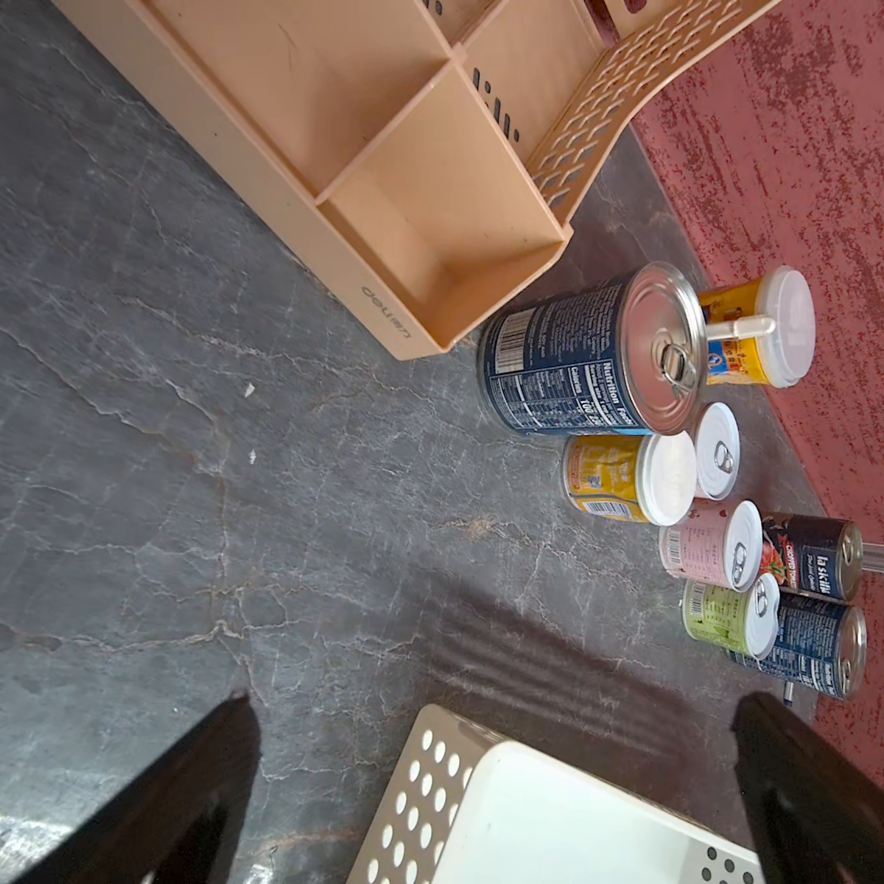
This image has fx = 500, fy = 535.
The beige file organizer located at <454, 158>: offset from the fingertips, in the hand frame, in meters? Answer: 0.019 to the left, 0.093 up and 0.194 forward
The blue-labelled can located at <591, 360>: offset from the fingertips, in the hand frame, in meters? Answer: 0.049 to the right, 0.008 up and 0.178 forward
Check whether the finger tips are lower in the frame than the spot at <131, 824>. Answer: no
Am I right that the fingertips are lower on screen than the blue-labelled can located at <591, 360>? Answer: yes
